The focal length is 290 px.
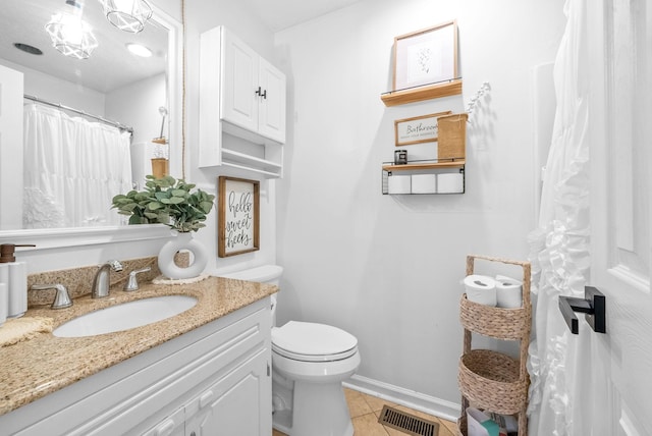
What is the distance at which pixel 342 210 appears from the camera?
1925 mm

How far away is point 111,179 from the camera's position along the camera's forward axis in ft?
3.97

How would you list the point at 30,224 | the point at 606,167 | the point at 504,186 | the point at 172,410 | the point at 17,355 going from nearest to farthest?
the point at 606,167
the point at 17,355
the point at 172,410
the point at 30,224
the point at 504,186

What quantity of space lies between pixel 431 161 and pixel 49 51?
5.70 feet

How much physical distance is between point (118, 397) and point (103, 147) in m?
0.98

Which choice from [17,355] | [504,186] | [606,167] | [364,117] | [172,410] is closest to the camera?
[606,167]

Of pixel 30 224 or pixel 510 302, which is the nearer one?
pixel 30 224

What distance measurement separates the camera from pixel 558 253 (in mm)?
995

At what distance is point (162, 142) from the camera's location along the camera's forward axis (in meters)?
1.39

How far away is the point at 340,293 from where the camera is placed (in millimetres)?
1938

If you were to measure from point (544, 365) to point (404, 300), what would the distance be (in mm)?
729

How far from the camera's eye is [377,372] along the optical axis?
183 cm

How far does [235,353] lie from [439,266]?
1181 millimetres

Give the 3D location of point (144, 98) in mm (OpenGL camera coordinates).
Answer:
(-836, 550, -1316)

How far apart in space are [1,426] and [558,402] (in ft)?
4.70

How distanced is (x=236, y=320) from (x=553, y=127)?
4.88ft

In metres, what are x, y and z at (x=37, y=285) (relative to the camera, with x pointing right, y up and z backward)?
(-0.96, -0.22, -0.95)

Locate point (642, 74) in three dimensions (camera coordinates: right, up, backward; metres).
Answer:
(0.46, 0.21, -0.42)

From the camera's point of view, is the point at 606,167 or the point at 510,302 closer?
the point at 606,167

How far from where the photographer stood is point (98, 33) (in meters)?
1.18

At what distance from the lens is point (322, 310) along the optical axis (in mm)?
2002

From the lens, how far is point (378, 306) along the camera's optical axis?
5.97ft

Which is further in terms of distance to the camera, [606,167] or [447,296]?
[447,296]
